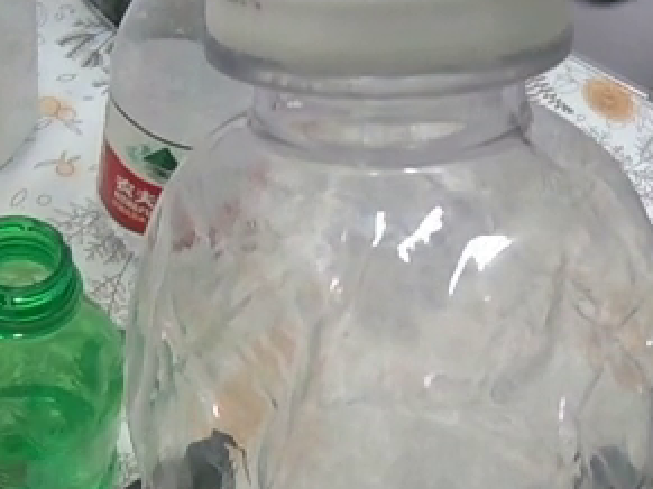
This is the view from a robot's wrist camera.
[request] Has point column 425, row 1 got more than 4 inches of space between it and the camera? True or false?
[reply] false
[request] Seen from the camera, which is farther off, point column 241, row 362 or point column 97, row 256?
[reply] point column 97, row 256
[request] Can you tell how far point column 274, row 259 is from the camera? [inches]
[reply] 2.9
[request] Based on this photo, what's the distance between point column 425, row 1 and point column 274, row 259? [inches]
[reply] 0.9
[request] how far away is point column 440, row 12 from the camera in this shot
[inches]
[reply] 2.6
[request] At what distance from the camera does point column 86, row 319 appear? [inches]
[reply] 10.2
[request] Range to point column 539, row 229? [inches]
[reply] 2.9
